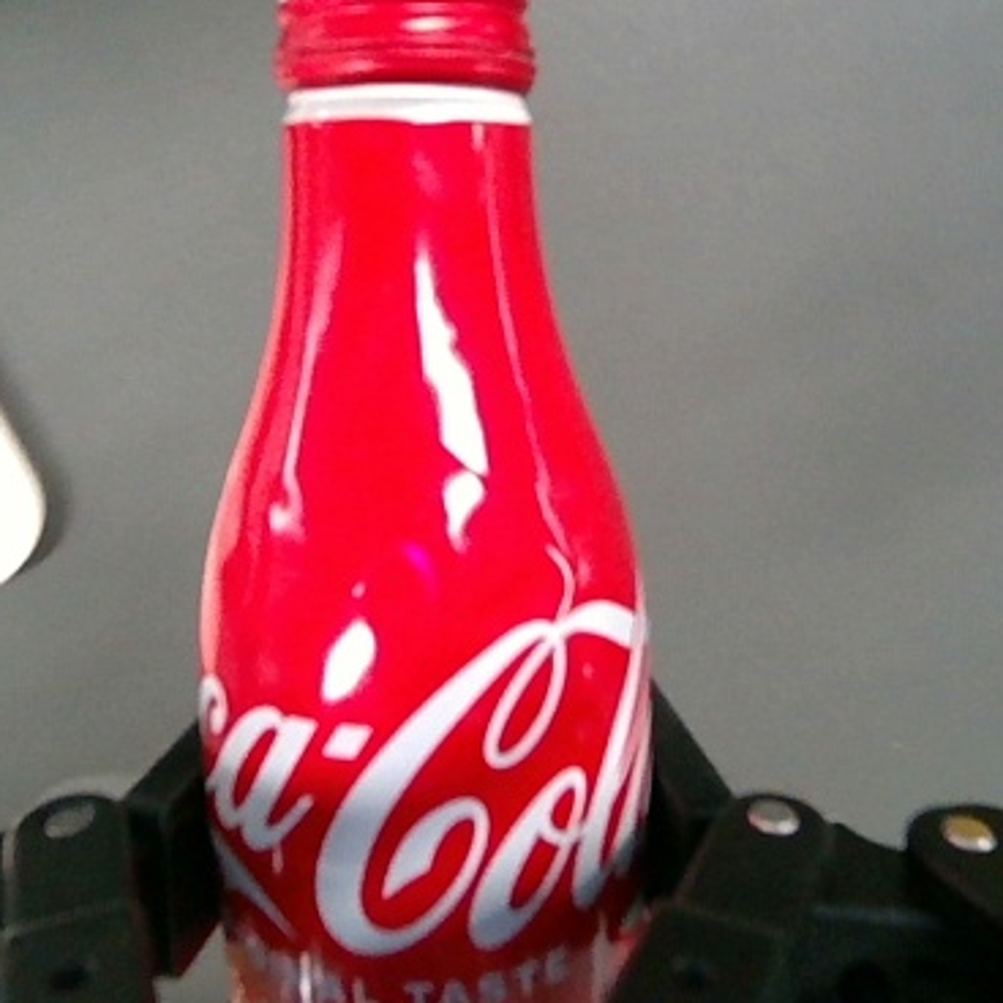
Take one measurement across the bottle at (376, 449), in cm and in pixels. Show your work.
Actual size ≈ 3.8 cm
Opposite edges: (238, 449), (600, 449)
Size in the image = 600 - 238 = 362 px
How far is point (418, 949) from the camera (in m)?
0.10
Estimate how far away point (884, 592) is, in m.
0.52
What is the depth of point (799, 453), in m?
0.50
